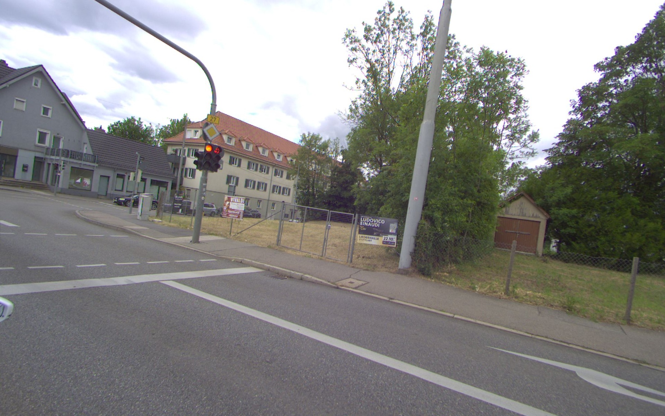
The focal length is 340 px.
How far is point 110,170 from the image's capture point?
37689mm

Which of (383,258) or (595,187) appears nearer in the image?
(383,258)

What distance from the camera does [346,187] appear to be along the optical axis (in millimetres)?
47036

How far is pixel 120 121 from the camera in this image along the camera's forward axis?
50.3 metres

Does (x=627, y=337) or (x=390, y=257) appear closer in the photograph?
(x=627, y=337)

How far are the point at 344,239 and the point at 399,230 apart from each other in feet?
20.9

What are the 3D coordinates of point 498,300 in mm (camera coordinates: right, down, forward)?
(3763, 1824, 7833)

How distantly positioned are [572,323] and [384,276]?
4120 mm

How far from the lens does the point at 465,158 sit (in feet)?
41.3

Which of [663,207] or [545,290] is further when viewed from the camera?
[663,207]

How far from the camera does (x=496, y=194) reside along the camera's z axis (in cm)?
1319

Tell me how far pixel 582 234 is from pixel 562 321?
57.4ft

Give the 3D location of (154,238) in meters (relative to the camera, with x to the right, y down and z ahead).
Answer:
(-6.11, 0.69, 11.61)

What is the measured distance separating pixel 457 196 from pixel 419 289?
14.4ft

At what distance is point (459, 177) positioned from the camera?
11.9 m

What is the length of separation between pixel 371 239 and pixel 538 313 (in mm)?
4862

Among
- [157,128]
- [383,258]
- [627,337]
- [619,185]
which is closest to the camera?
[627,337]

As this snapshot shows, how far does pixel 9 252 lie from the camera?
6698mm

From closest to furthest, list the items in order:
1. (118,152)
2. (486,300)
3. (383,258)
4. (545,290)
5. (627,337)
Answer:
(627,337) → (486,300) → (545,290) → (383,258) → (118,152)

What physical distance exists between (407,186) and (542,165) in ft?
46.3

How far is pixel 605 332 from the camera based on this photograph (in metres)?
6.26

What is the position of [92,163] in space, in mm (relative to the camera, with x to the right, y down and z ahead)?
(-25853, -5550, 36626)

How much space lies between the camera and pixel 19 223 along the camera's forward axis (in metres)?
10.9
